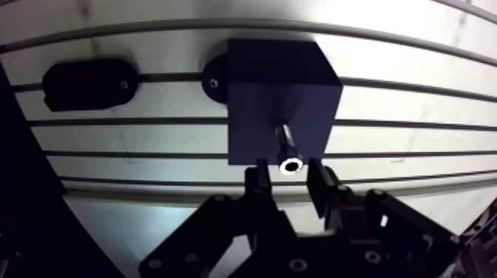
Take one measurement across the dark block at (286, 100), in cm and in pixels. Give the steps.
Physical size ≈ 7.4 cm
Opposite edges: (227, 102), (339, 99)
Size in the image = √((339 − 227)² + (102 − 99)²) = 112 px
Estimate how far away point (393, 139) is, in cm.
30.1
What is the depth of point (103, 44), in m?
0.217
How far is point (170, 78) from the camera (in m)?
0.250
